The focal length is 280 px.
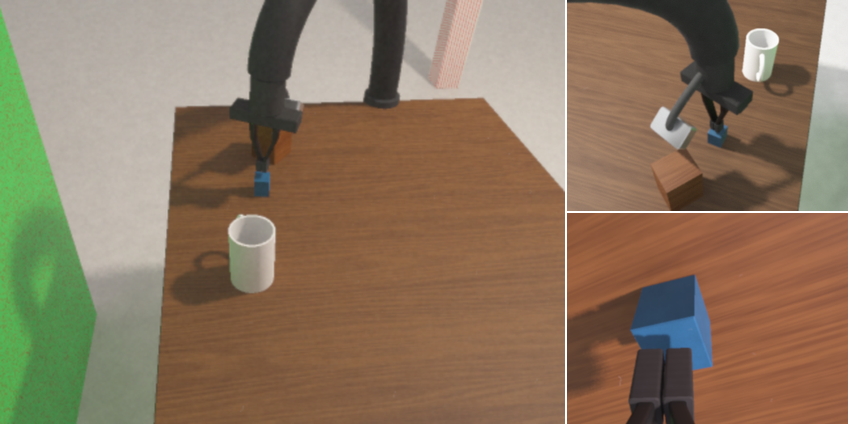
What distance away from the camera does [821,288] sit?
0.498 feet

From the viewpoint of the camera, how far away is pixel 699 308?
134mm

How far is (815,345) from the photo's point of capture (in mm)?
178

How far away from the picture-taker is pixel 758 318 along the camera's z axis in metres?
0.164

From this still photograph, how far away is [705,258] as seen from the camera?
0.138 m

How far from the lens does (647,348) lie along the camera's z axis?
0.126 meters

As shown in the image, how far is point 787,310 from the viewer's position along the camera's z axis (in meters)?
0.160
